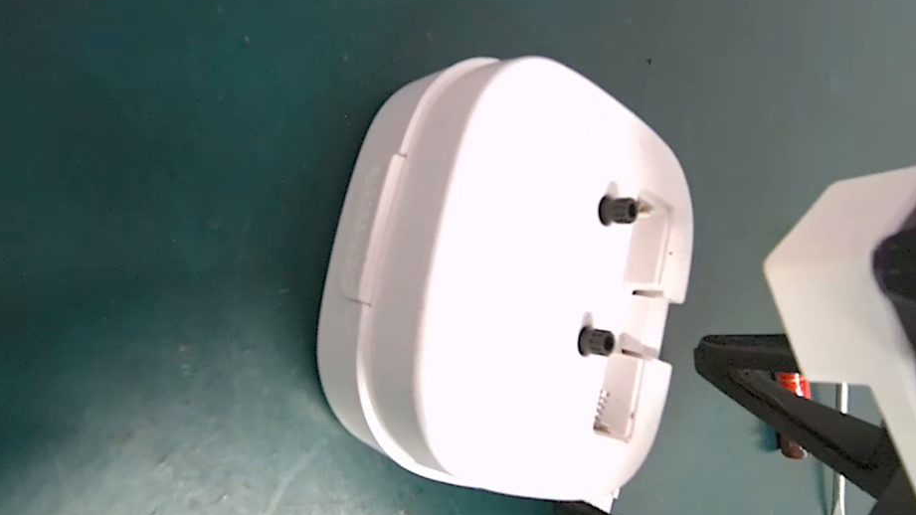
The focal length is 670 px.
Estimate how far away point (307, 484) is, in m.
0.144
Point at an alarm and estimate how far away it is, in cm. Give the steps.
Position in the image: (477, 285)
Endpoints: (468, 486), (548, 58)
Span in pixels = sqrt((548 - 468)^2 + (486 - 58)^2) = 435 px
Real span: about 8.3 cm
Distance from the camera = focal length * real span / span in pixels = 670 * 8.3 / 435 = 12.8 cm
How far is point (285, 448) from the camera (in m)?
0.140
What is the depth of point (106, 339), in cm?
11.6
